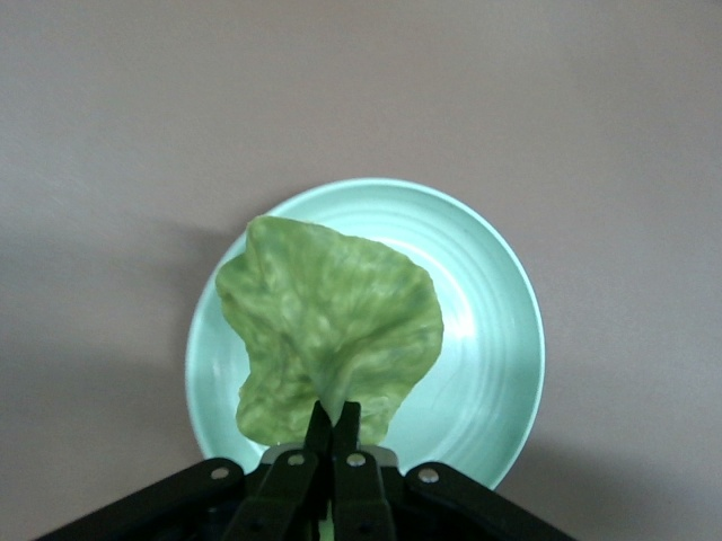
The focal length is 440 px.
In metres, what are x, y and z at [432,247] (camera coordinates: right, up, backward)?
(0.039, 0.016, -0.254)

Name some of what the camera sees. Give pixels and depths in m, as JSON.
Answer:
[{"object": "lettuce", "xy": [327, 327], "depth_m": 0.150}, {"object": "mint green plate", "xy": [485, 327], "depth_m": 0.264}]

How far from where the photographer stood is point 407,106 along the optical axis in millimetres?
272

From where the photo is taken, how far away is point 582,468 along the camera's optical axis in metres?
0.302

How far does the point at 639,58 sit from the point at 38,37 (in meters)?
0.383

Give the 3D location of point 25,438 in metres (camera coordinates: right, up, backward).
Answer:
(-0.168, -0.081, -0.215)

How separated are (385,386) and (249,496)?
63 mm

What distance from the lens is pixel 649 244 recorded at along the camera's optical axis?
320 mm

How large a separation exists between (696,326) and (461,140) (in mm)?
234

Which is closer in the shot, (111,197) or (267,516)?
(267,516)

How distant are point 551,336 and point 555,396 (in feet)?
0.135

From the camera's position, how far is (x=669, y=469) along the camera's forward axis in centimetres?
32.2

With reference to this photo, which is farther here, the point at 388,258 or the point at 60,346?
the point at 60,346

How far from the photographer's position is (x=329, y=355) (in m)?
0.150

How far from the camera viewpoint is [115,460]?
22.6 cm

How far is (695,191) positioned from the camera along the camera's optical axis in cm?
33.2

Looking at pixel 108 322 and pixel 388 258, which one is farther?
pixel 108 322

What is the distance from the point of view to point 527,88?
0.968 feet
